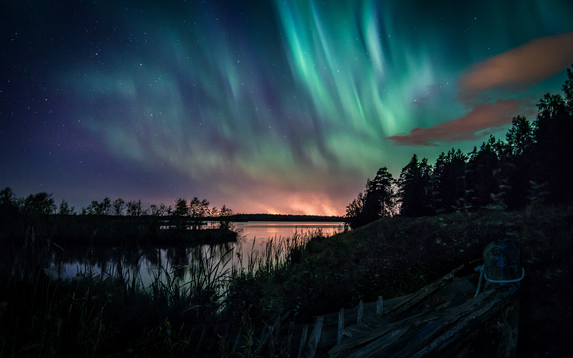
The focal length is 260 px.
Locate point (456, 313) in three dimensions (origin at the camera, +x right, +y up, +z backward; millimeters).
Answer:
(1406, -1110, -2148)

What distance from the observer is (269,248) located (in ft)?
35.3

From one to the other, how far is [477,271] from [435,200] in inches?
1556

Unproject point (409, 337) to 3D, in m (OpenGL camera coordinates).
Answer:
(0.96, -1.24, -2.04)

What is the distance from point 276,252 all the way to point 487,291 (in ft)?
30.9

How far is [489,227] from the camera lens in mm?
7199

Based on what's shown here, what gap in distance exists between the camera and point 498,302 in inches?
89.3

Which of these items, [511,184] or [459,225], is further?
[511,184]

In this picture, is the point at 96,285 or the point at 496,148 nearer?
the point at 96,285

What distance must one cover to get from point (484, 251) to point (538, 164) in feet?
105

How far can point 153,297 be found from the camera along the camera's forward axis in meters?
6.04

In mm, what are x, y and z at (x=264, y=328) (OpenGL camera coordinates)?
(-342, -2355, -4109)

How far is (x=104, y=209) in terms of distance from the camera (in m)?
19.6

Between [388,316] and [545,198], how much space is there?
2690cm

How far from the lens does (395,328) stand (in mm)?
2297

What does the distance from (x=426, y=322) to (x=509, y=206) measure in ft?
107

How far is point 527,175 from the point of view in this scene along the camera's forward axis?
27062mm

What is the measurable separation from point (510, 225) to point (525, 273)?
4426 mm

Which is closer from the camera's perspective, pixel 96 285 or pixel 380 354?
pixel 380 354

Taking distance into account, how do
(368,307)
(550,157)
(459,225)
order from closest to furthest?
(368,307)
(459,225)
(550,157)

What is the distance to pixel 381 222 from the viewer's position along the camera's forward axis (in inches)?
882

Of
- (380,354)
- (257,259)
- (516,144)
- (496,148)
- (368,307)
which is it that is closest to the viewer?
(380,354)

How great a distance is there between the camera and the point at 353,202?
5016cm
